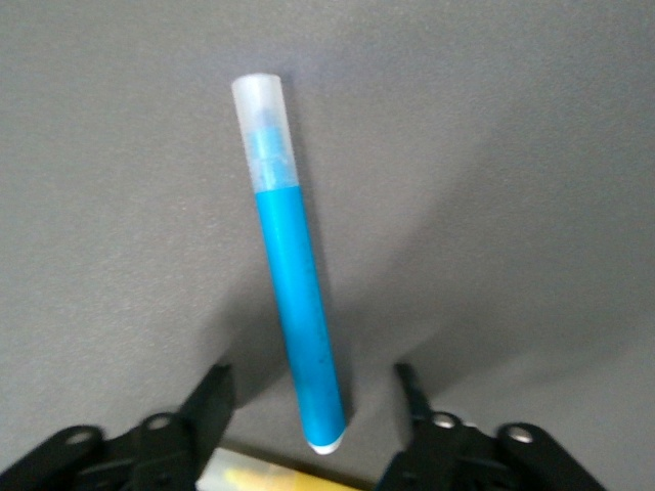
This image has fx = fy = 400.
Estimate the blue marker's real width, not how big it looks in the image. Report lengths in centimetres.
1.5 cm.
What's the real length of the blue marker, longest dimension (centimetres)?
13.3 cm.
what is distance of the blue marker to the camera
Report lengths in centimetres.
13.1 cm.
